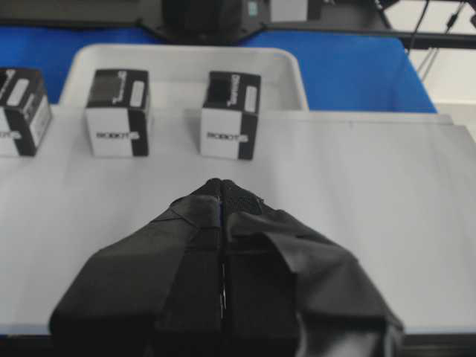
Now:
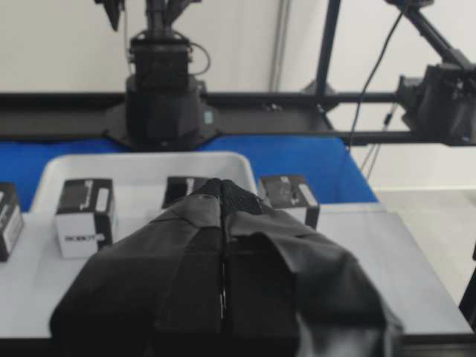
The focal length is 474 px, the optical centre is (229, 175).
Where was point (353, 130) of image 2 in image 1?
[416, 31]
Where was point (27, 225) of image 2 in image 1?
[56, 118]
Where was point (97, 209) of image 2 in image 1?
[132, 104]
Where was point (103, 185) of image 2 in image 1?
[138, 78]
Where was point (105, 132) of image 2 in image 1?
[139, 20]
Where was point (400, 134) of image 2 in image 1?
[466, 38]
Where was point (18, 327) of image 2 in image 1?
[48, 227]
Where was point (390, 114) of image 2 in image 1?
[456, 15]
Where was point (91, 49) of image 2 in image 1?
out of view
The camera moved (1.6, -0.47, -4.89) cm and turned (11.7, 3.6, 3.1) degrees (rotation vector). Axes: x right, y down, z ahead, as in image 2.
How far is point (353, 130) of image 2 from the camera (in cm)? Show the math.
Same point in image 1: (416, 31)
Lens distortion: small
Without the rotation = (416, 31) rotated by (-11.7, -3.6, -3.1) degrees = (371, 125)
Parallax in x = 371 - 353 = 18 px
Pixels from centre = 371 - 229 = 142 px
Depth = (focal length · move right - pixels from centre · move ahead) / parallax = (474 · 1.6 - 142 · (-4.89)) / 18 = (758.4 - (-694.38)) / 18 = 1452.78 / 18 = 80.7 cm
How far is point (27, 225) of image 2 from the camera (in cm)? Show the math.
Same point in image 1: (56, 118)
Lens distortion: small
Without the rotation = (56, 118) rotated by (-11.7, -3.6, -3.1) degrees = (21, 225)
Parallax in x = 21 - 27 = -6 px, too small to triangulate
Estimated depth ≈ 49.6 cm
